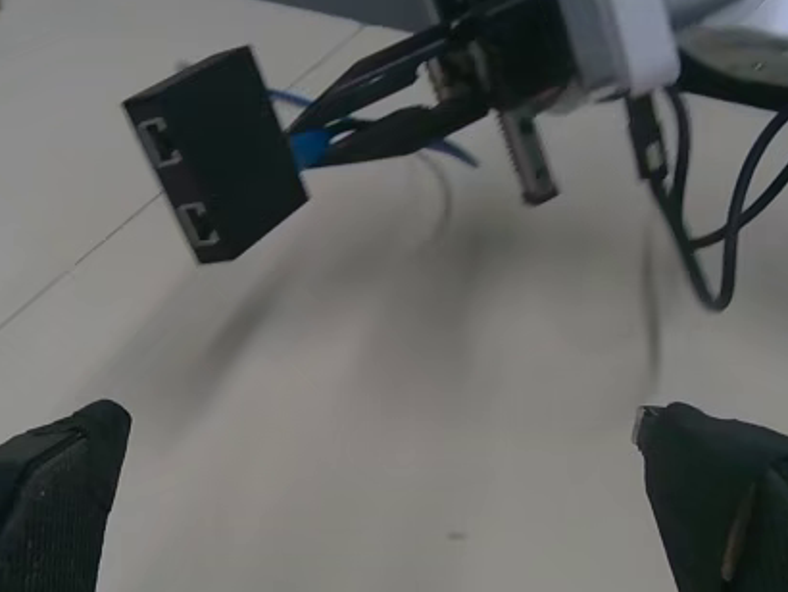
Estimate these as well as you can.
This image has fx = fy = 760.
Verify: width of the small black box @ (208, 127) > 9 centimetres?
no

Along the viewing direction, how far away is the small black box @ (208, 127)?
265 millimetres

